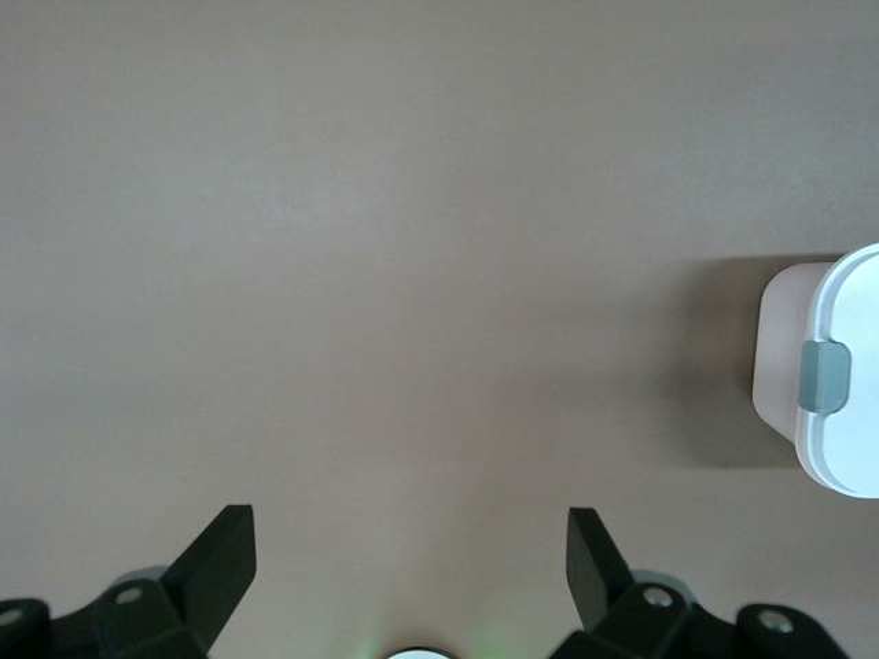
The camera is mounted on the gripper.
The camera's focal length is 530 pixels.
| the grey clip tip-to-tip length | 68mm |
| the grey clip camera depth | 472mm |
